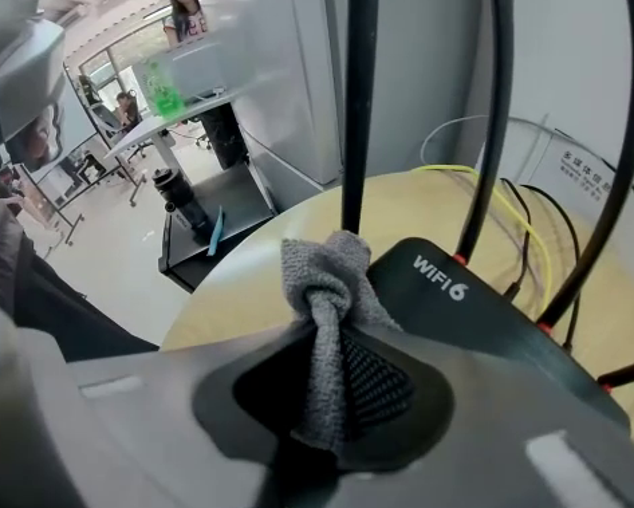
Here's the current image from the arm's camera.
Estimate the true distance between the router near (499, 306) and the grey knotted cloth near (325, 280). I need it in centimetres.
11.3
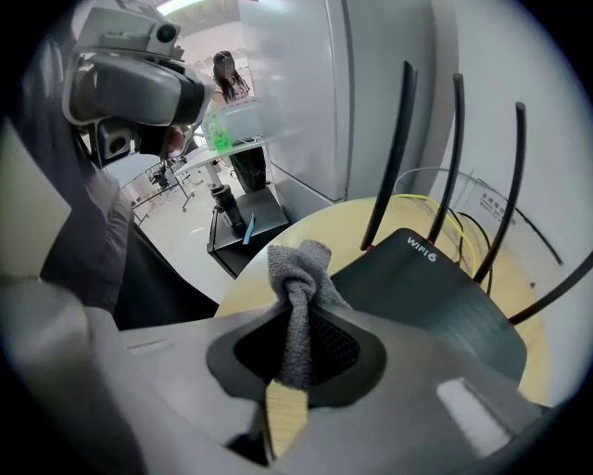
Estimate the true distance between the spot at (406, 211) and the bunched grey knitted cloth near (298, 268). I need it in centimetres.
27.0
